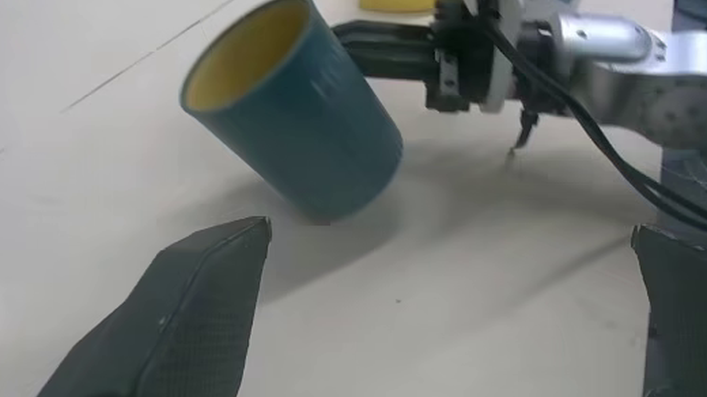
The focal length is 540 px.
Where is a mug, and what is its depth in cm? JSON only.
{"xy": [276, 89], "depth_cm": 23.6}
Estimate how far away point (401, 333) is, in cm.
27.0
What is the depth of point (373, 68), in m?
0.30
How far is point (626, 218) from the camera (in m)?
0.34
